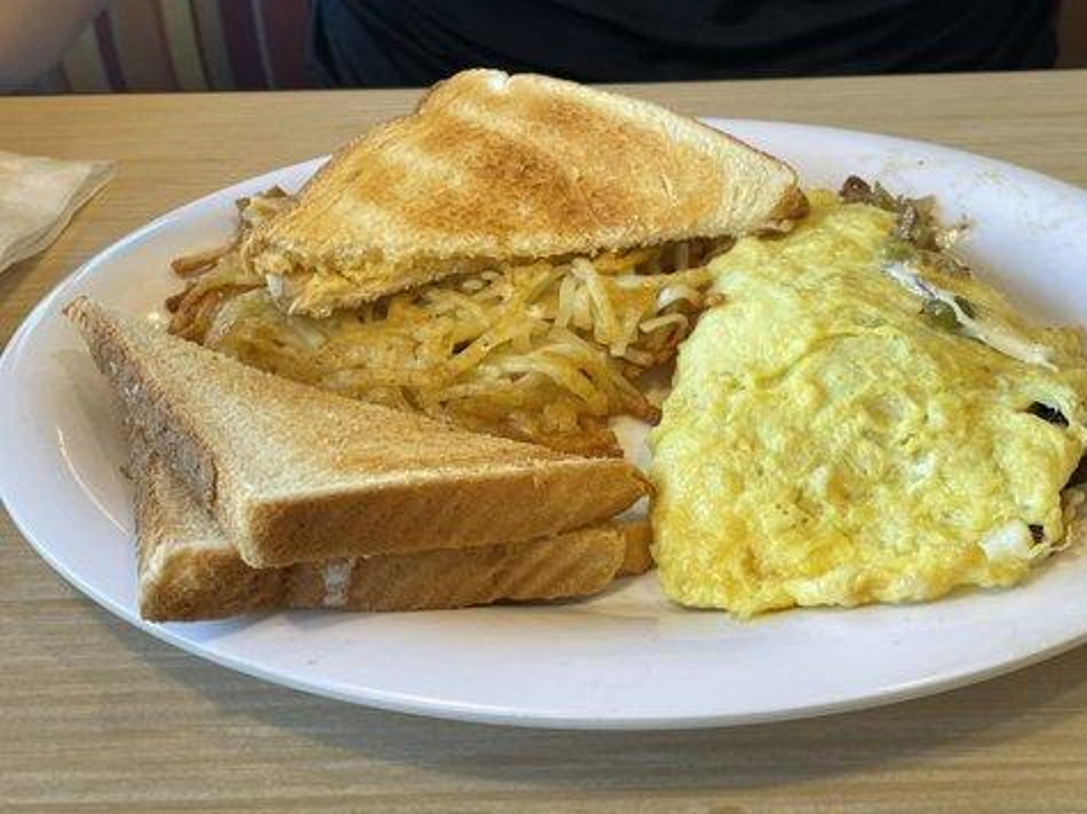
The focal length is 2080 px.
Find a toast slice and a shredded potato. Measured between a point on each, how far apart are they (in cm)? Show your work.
Toast slice: pixel (338, 459), depth ≈ 48.0 cm
Shredded potato: pixel (471, 338), depth ≈ 58.6 cm
Difference in the image plane ≈ 3.7 cm
Depth difference = 58.6 − 48.0 = 10.6 cm
Straight-line distance = √(difference in the image plane² + depth difference²) = √(3.7² + 10.6²) = 11.2 cm
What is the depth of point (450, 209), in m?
0.599
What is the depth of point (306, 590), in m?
0.460
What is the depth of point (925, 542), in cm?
47.2
